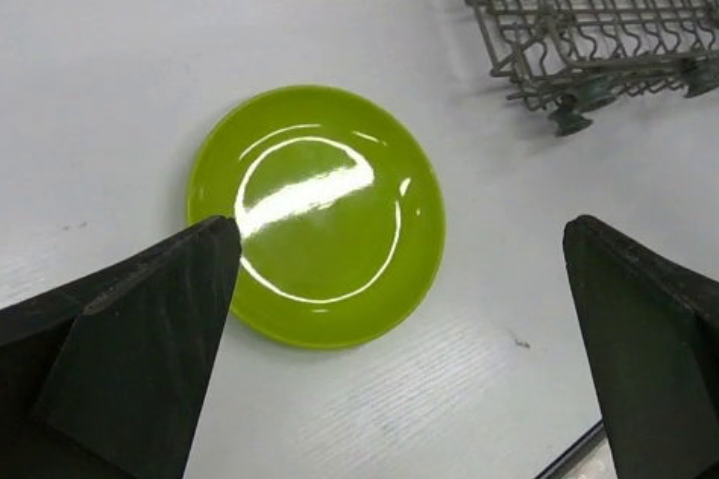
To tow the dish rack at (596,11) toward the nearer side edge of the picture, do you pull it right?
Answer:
Yes
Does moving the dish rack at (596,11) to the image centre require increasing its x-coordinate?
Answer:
No
